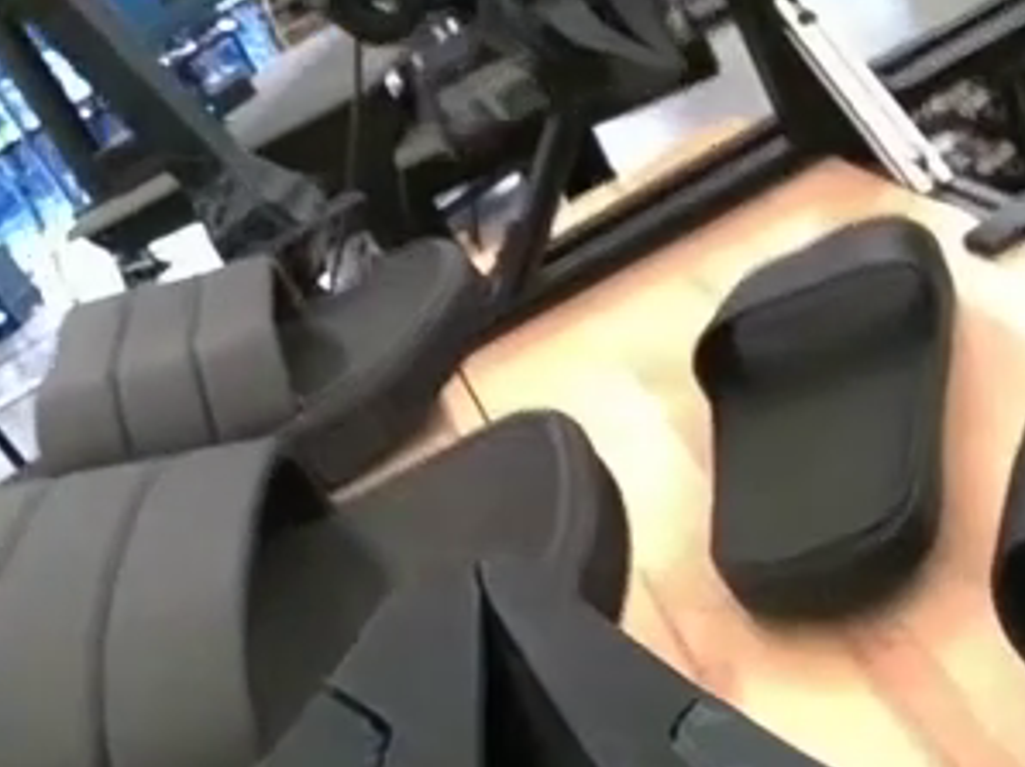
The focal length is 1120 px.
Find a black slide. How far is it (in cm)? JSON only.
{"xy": [827, 342], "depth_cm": 47.0}
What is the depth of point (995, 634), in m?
0.350
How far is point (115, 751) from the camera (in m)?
0.180
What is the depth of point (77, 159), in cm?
126.3
